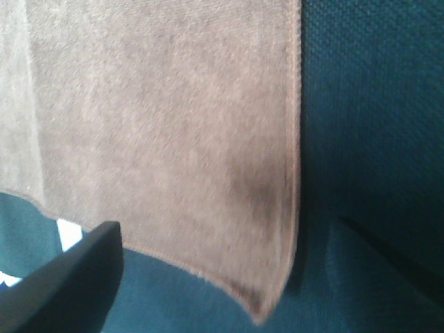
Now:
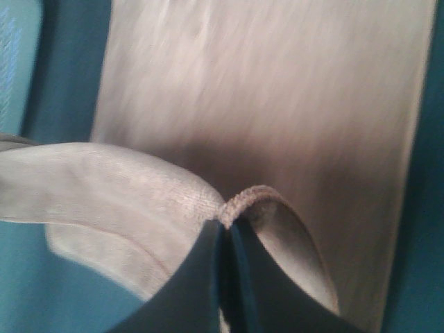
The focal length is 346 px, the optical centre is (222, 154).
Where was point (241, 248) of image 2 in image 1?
on the gripper
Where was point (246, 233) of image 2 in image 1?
on the gripper
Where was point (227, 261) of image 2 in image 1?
on the gripper
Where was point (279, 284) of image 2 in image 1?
on the gripper
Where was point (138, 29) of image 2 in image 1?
out of view
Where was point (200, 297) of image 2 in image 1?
on the gripper
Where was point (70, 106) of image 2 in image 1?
out of view
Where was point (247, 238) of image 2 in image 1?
on the gripper
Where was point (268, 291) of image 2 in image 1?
on the gripper
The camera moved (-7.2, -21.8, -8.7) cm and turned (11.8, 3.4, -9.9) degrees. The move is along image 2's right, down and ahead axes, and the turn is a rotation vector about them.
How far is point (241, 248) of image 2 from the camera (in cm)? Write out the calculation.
Same point in image 1: it moves with the camera, so can't triangulate
Estimated depth ≈ 9.4 cm
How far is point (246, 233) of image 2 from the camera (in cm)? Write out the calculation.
Same point in image 1: it moves with the camera, so can't triangulate
Estimated depth ≈ 10.3 cm
